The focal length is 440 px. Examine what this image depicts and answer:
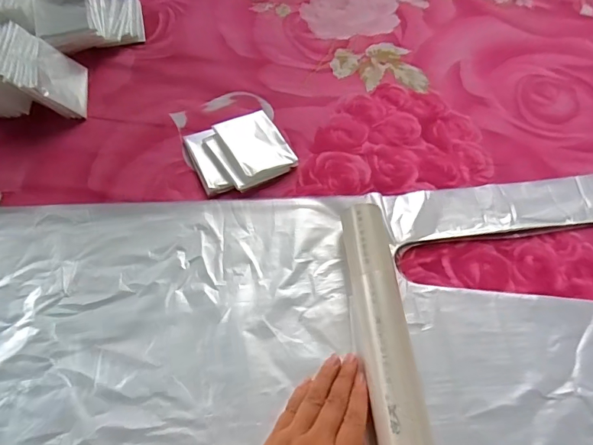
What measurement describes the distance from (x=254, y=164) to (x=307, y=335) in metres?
0.181

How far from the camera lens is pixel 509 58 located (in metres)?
0.590

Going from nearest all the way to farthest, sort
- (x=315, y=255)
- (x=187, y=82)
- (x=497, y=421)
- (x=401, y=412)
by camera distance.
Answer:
(x=401, y=412)
(x=497, y=421)
(x=315, y=255)
(x=187, y=82)

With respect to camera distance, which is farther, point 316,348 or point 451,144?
point 451,144

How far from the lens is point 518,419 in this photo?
13.96 inches

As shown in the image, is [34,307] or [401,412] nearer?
[401,412]

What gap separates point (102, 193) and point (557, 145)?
505 mm

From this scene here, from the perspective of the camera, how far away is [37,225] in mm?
407

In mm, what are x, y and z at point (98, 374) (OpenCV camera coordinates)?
(-160, 123, 347)

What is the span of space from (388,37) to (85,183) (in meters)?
0.427

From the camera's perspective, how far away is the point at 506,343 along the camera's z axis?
1.264ft

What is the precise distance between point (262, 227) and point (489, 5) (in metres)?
0.488

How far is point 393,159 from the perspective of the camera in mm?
486

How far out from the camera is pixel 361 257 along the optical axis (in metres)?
0.389

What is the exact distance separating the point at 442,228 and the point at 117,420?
0.338 m

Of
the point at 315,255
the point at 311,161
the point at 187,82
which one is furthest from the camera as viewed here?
the point at 187,82

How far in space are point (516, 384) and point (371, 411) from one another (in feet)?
0.422

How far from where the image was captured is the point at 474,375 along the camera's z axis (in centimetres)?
37.2

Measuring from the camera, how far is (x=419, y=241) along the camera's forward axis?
0.432 m

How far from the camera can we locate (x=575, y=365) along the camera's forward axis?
1.243ft

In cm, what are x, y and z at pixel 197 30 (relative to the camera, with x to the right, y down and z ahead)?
(-13.2, -25.5, 57.8)

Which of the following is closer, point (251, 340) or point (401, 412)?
point (401, 412)

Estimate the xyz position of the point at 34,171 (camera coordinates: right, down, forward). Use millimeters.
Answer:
(-277, -54, 450)
